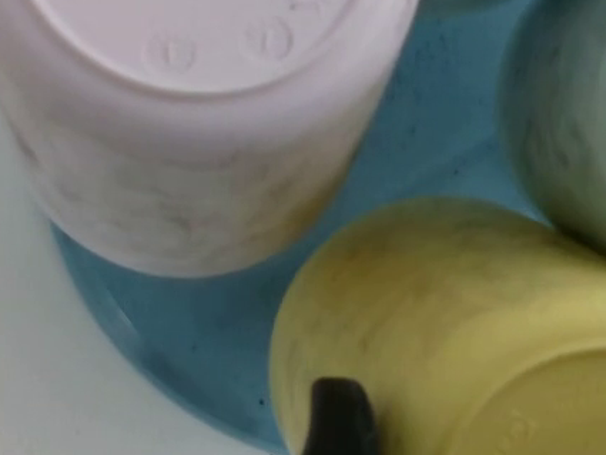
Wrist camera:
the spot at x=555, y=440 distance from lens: 11.3 centimeters
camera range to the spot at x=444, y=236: 14.5 centimeters
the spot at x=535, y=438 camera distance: 11.2 centimeters
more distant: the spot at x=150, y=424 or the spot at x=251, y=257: the spot at x=150, y=424
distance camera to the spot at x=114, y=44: 10.8 centimeters
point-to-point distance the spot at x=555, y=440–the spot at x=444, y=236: 4.2 centimeters
